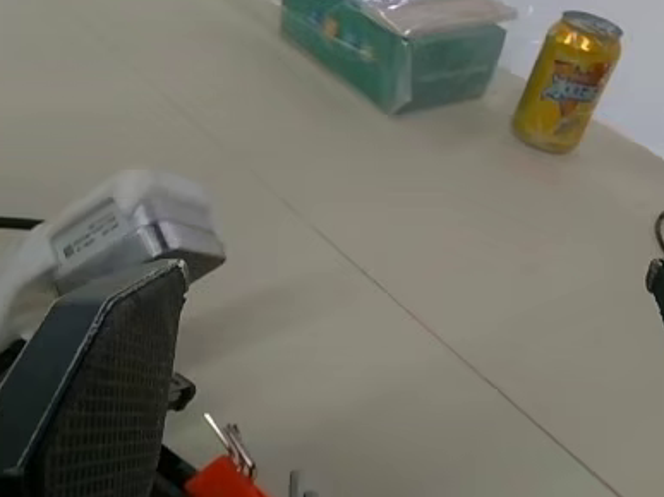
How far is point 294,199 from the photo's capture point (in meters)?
0.495

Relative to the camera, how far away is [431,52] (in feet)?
2.019

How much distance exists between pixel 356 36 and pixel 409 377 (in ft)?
1.205

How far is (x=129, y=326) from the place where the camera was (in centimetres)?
7.9

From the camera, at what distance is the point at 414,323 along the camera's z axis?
421 mm

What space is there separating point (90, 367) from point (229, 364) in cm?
29.8

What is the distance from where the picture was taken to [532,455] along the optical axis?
0.359 m

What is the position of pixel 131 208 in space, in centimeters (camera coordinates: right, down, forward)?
(-5.7, -1.1, 19.1)

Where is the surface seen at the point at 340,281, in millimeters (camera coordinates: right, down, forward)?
(5, 21, 434)

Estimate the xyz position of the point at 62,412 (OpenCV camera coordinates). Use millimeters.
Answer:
(-25, 15, 63)

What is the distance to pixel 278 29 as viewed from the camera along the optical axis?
28.89 inches

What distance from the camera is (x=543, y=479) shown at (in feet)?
1.135

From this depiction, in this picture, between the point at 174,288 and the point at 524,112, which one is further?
the point at 524,112

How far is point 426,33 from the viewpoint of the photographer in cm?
60.2

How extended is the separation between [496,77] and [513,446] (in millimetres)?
497

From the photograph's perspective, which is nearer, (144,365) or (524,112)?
(144,365)

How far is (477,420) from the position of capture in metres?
0.371

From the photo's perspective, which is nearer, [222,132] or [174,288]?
[174,288]

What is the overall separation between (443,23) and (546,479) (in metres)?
0.426

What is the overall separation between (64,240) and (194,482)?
0.079m

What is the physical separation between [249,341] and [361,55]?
353 millimetres
